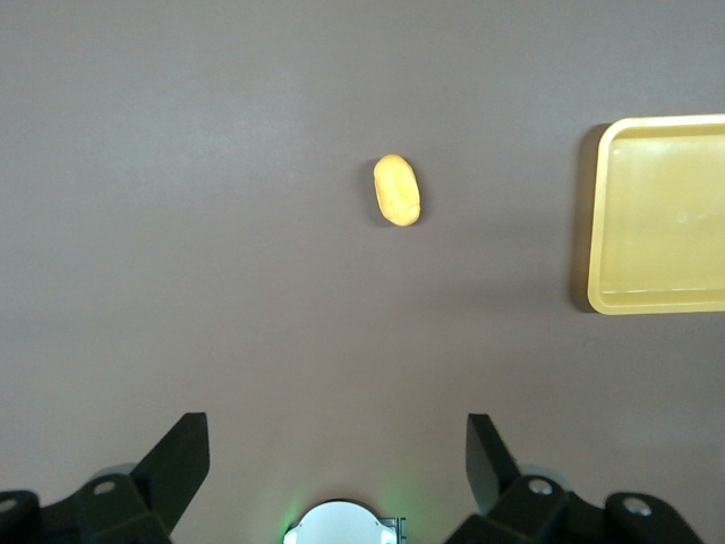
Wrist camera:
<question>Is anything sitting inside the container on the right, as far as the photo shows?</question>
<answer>No, the visible part is empty</answer>
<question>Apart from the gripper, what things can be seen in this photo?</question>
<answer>A yellow oblong lump and a yellow tray</answer>
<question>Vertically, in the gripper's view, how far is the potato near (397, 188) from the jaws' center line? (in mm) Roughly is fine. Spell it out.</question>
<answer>one hundred thirty-seven millimetres up</answer>
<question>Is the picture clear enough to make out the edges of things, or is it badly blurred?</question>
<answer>It is reasonably clear, with edges that are easy to make out.</answer>
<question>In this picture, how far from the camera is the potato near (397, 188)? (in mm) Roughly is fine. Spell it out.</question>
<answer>five hundred thirty-nine millimetres</answer>
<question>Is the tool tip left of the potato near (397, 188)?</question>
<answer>yes</answer>
